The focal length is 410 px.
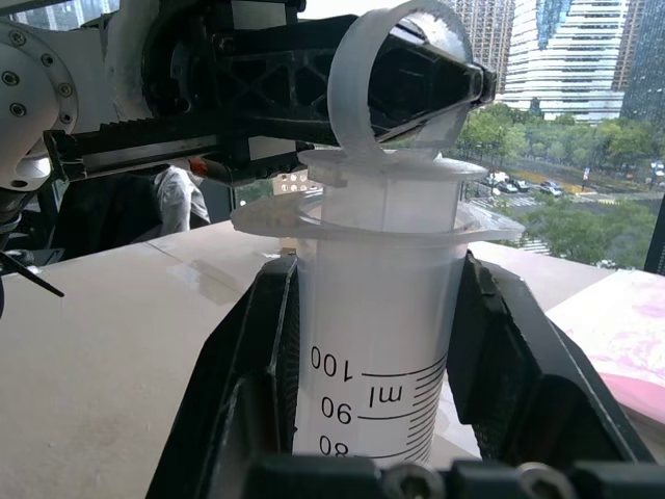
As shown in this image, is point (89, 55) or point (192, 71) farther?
point (89, 55)

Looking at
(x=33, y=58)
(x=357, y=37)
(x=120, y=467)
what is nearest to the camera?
(x=357, y=37)

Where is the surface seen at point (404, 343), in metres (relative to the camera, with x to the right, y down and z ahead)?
(0.016, 0.019, 0.082)

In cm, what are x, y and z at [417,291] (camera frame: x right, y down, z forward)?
(1.7, 0.8, 7.9)

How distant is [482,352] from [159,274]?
0.517 m

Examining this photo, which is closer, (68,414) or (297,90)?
(297,90)

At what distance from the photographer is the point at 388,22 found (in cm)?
6.8

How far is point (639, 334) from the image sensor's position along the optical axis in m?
0.298

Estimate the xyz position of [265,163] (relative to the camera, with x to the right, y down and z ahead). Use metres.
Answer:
(-0.019, -0.026, 0.128)

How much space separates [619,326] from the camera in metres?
0.311

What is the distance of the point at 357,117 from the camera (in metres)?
0.071

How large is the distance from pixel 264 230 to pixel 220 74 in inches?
2.16

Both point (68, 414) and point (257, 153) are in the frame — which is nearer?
point (257, 153)

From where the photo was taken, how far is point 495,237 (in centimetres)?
7.8

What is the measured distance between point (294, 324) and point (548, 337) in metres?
0.046

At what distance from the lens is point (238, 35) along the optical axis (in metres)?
0.109

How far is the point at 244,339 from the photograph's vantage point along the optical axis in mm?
66

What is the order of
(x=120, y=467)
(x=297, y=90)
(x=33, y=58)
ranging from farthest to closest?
(x=120, y=467) > (x=33, y=58) > (x=297, y=90)

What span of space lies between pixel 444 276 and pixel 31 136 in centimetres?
18.2

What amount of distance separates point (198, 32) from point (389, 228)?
82 mm

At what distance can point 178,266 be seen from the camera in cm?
55.4

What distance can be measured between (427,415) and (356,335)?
2.8cm

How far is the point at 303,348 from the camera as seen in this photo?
9.0cm
